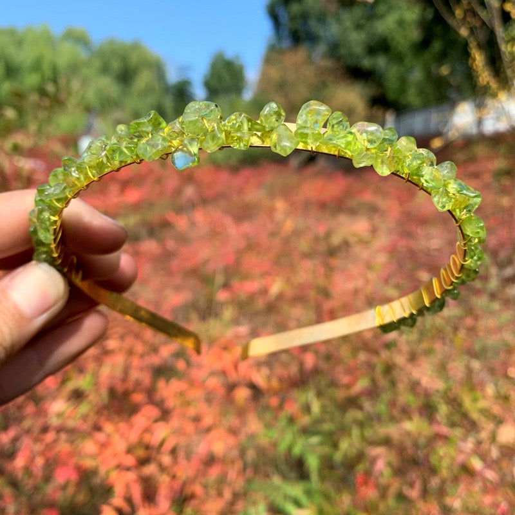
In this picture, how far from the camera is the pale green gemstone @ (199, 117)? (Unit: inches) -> Approx. 6.6 in
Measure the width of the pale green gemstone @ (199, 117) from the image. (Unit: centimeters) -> Approx. 1.2 cm
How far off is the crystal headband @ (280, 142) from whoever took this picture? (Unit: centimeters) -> Approx. 16.6 cm
